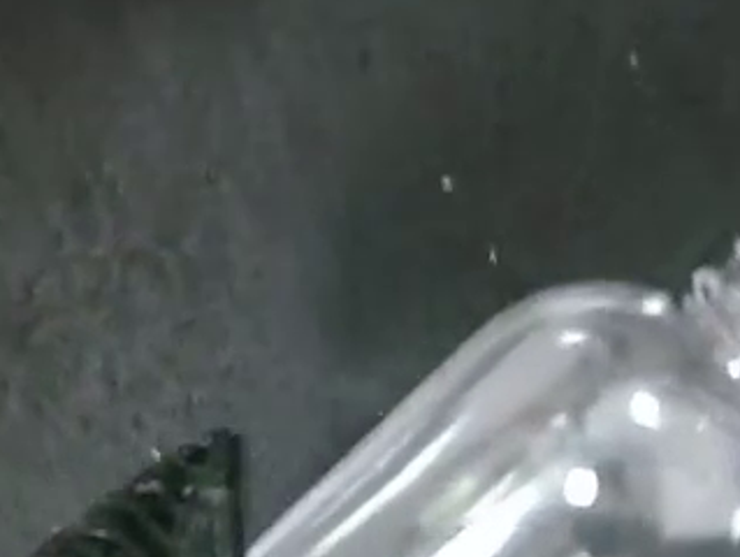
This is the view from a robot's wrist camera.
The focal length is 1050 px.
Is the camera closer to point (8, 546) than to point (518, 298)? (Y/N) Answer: N
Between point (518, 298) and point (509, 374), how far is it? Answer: 10 millimeters
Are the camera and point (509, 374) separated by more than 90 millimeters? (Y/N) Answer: Y
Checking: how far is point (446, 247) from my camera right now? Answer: 126 millimeters
